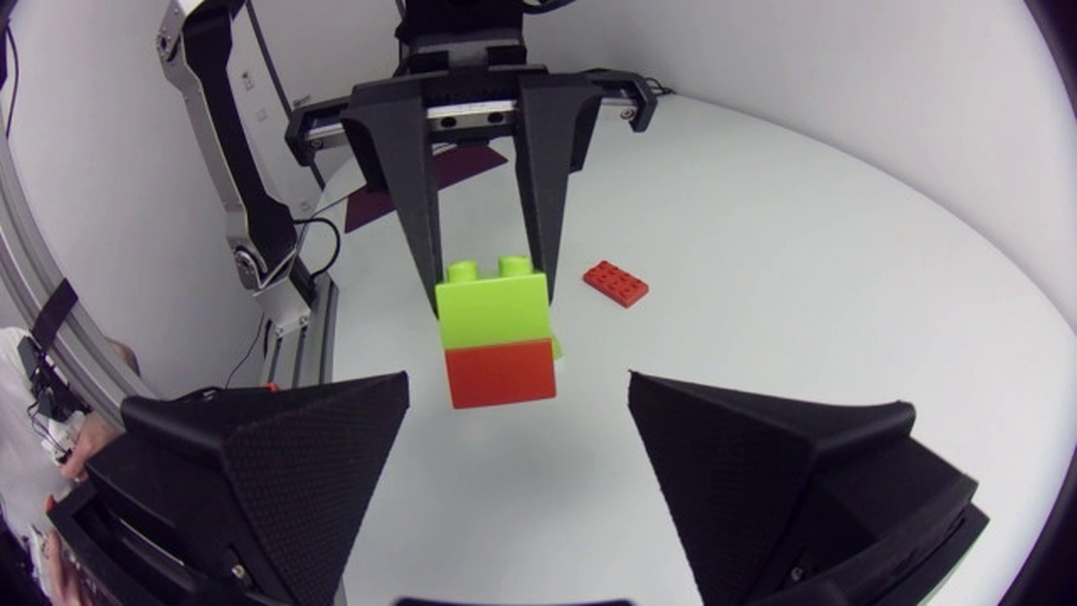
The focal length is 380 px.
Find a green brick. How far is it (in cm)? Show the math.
Pixel: (492, 308)
Endpoints: (439, 307), (546, 296)
Span in the image = √((546 - 439)² + (307 - 296)²) = 108 px
Actual span ≈ 3.0 cm
Depth = focal length × actual span / span in the image = 380 × 3.0 / 108 = 10.6 cm
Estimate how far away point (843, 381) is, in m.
0.219
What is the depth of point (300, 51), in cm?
214.6
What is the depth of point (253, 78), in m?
2.089
